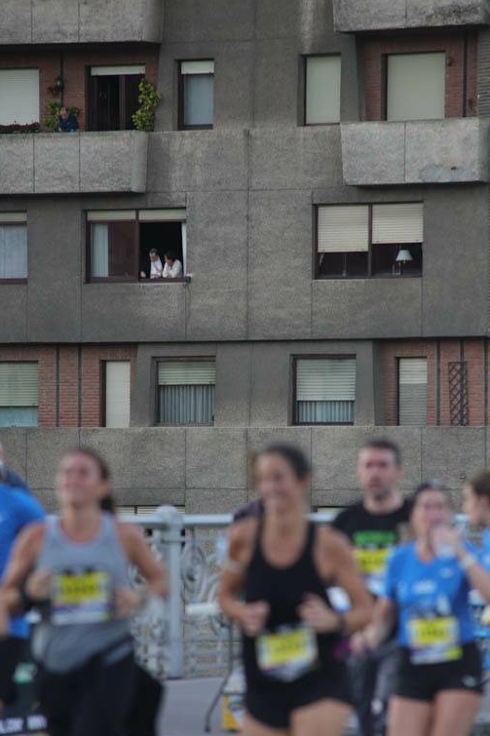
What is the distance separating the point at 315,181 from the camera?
7487 cm

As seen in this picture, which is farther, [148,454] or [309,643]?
[148,454]

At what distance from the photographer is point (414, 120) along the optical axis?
73.4 meters

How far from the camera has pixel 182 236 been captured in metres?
77.0

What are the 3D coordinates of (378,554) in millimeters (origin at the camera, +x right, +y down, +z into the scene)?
(671, 936, 18866)

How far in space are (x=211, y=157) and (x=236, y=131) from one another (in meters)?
0.72

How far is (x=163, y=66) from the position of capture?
76204 mm

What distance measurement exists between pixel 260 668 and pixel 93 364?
207 feet

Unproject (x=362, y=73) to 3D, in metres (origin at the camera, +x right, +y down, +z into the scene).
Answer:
(2.35, -5.86, 74.84)

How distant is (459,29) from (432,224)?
153 inches

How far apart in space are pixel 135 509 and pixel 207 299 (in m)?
4.65

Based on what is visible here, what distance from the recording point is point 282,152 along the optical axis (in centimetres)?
7500

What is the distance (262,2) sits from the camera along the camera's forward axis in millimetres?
75349

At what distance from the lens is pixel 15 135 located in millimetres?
75993

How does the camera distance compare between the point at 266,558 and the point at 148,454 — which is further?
the point at 148,454

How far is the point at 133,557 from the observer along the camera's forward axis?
596 inches

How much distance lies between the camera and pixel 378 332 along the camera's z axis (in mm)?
74271

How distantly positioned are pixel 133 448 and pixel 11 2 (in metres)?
9.36

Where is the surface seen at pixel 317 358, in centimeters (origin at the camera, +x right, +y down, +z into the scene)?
(145, -20, 7570)

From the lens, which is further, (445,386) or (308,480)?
(445,386)

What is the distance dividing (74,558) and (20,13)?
202 ft
